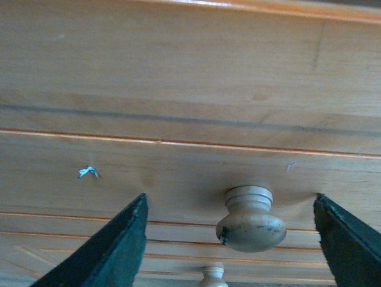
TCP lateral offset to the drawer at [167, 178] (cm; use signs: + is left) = 2.1
